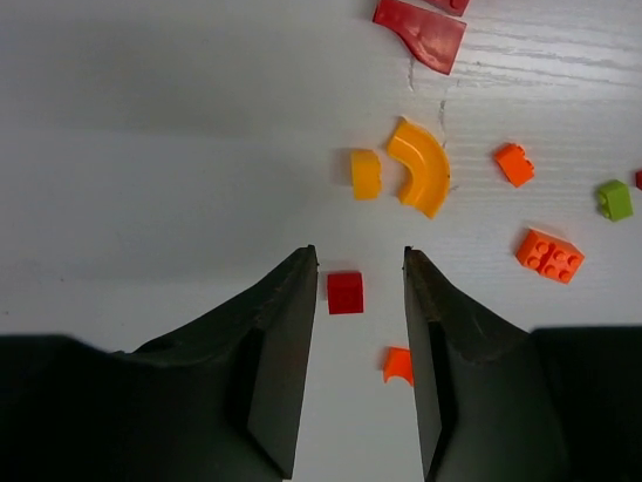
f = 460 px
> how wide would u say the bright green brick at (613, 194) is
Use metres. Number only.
0.012
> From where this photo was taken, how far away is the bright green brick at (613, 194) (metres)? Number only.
0.204
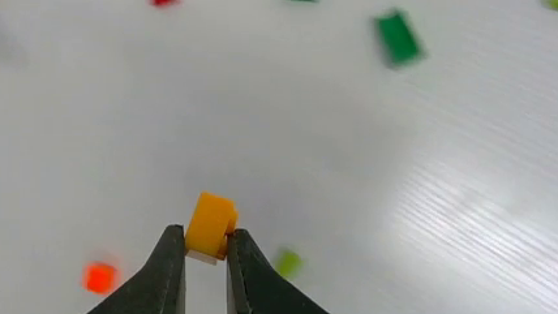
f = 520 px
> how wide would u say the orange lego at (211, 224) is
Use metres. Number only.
0.011
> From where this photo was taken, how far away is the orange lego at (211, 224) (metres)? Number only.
0.137
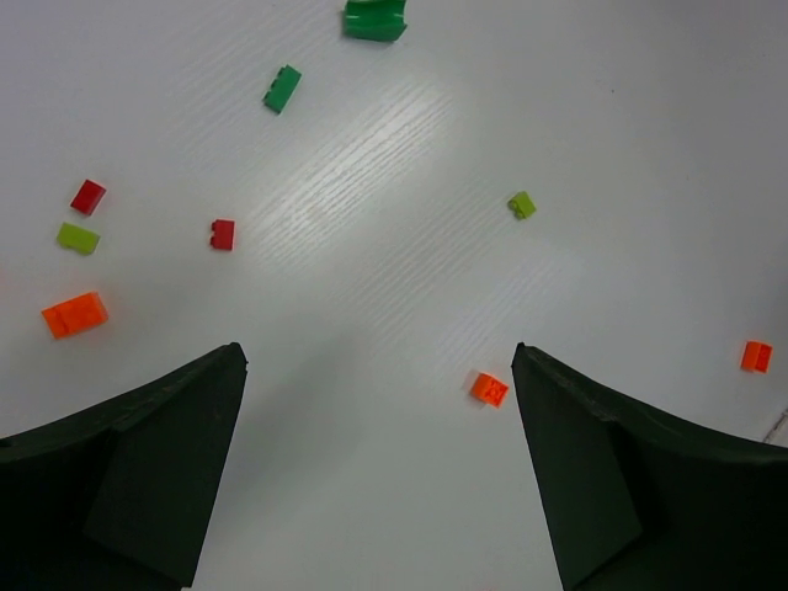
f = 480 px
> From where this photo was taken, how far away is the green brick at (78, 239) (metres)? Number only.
0.239
